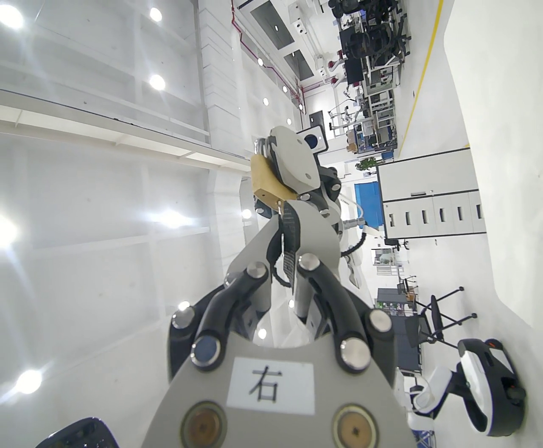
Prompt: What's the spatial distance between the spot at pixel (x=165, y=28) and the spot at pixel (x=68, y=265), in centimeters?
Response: Close to 466.3 centimeters.

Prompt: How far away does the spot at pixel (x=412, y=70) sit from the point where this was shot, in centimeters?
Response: That's 348.4 centimeters.

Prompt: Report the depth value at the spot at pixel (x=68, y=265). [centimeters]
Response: Approximately 264.0 centimeters.

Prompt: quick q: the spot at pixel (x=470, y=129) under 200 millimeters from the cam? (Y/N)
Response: N

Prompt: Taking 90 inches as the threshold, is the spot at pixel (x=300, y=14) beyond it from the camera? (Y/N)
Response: Y

